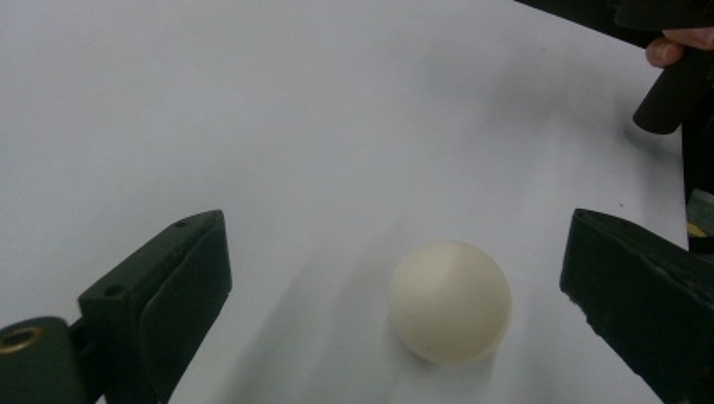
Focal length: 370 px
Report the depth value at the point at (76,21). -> 22.7 cm
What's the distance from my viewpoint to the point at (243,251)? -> 14.6 cm
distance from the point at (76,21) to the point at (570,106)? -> 33.1 cm
